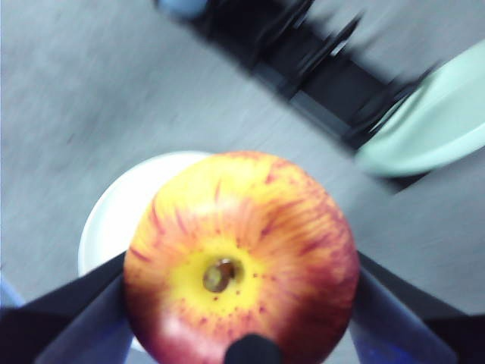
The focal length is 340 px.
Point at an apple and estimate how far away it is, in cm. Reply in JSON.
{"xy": [241, 249], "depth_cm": 8.3}
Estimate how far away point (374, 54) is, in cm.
45.2
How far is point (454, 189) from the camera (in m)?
0.398
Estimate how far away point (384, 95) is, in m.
0.409
